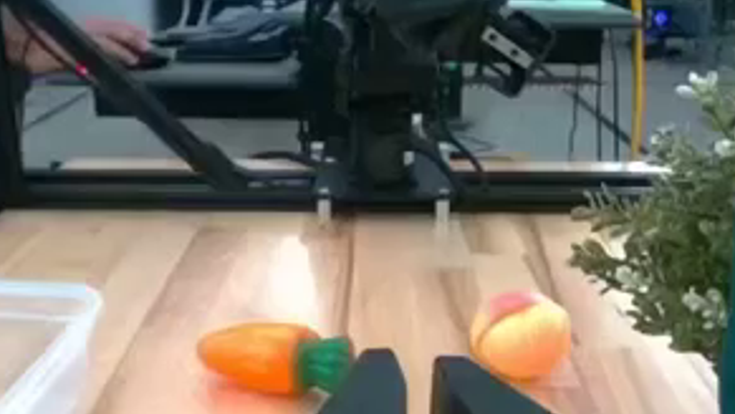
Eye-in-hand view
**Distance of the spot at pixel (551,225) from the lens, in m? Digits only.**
0.727

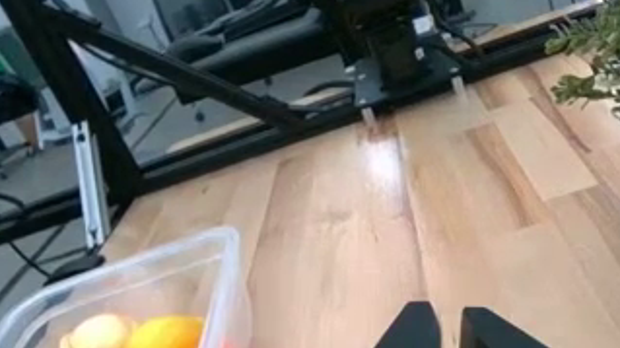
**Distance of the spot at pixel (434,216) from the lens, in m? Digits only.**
0.475

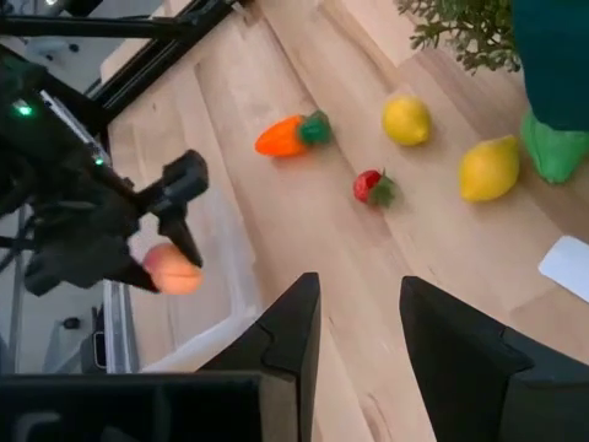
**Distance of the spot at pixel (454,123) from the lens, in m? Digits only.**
0.362

